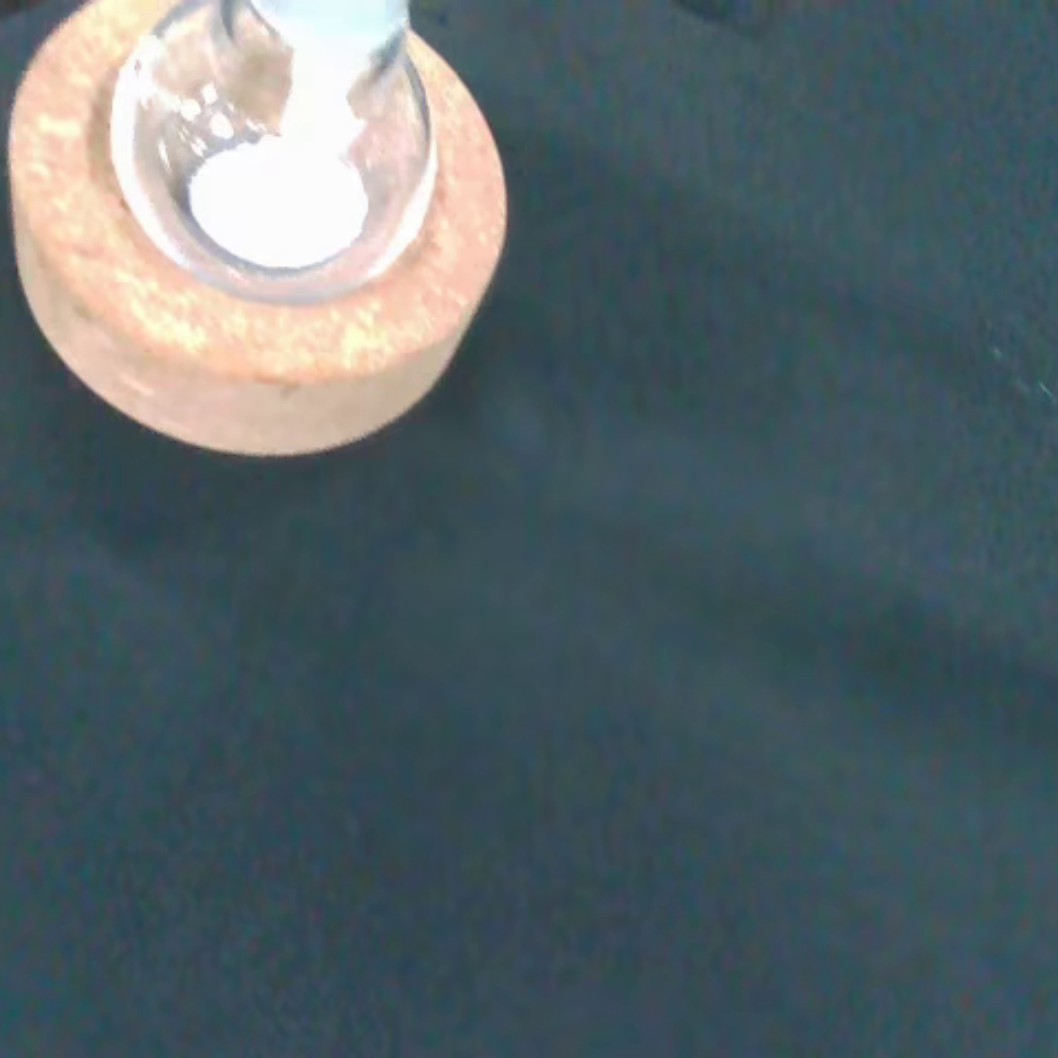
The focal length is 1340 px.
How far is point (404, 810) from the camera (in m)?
0.216
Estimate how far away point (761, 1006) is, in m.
0.224
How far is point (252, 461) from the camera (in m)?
0.228
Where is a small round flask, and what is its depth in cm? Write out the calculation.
Location: (274, 159)
Endpoints: (113, 152), (435, 152)
Apparent span = 435 − 113 = 322 px
Real span ≈ 4.9 cm
Distance from the camera = focal length × real span ÷ apparent span = 1340 × 4.9 ÷ 322 = 20.4 cm
